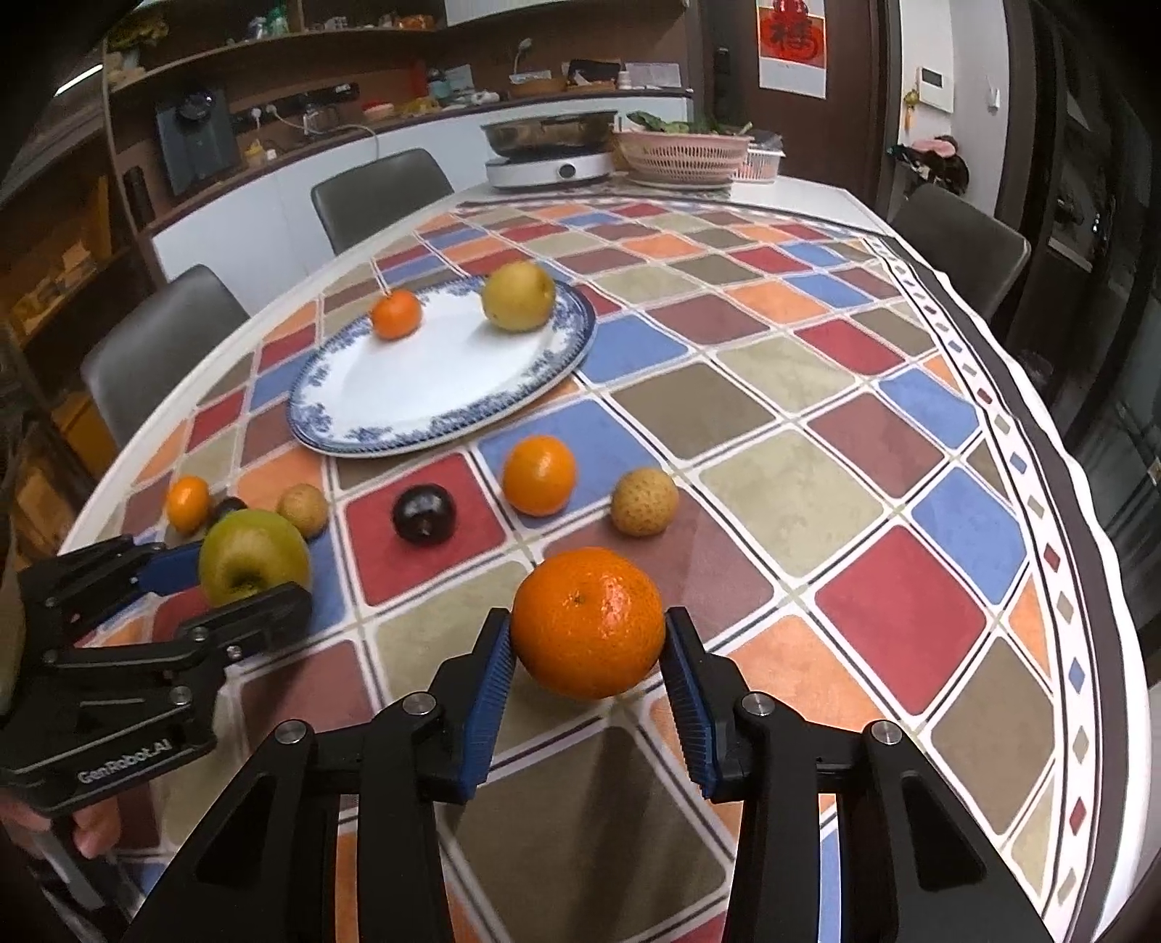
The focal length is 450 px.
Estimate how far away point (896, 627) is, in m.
0.14
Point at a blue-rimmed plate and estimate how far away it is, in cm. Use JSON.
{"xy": [368, 397], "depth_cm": 25.5}
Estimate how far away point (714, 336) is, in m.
0.27
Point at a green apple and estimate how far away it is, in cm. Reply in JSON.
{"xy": [517, 296], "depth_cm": 25.9}
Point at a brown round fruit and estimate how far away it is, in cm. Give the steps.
Location: (643, 508)
Opposite edges: (644, 468), (644, 536)
Size in the image = 536 - 468 = 68 px
True size ~ 2.5 cm
Distance = focal length * true size / size in the image = 450 * 2.5 / 68 = 16.5 cm
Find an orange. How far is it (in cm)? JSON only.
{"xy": [586, 614], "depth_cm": 10.0}
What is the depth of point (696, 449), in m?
0.21
